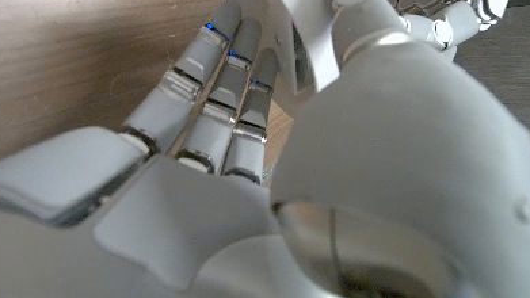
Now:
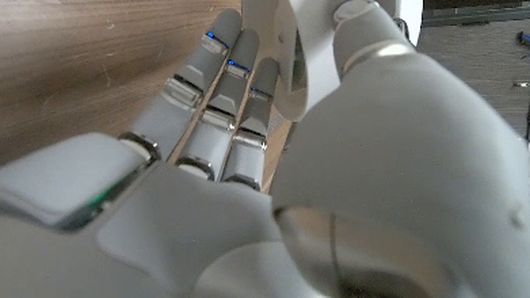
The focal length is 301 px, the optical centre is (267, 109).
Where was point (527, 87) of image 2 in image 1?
out of view
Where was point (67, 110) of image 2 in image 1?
[131, 90]
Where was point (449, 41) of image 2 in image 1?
out of view
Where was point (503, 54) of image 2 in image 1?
out of view
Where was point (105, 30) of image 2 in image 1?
[167, 11]
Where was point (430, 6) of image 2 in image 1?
out of view
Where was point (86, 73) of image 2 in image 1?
[149, 54]
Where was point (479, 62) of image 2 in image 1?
out of view
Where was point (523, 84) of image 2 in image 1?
out of view
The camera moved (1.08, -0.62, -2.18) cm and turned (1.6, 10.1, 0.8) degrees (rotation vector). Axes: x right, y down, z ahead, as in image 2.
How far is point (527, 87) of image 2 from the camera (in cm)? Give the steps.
Match in image 1: out of view, so can't triangulate
Estimated depth ≈ 167.2 cm
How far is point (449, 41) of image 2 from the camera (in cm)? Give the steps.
Match in image 1: out of view, so can't triangulate
Estimated depth ≈ 174.9 cm
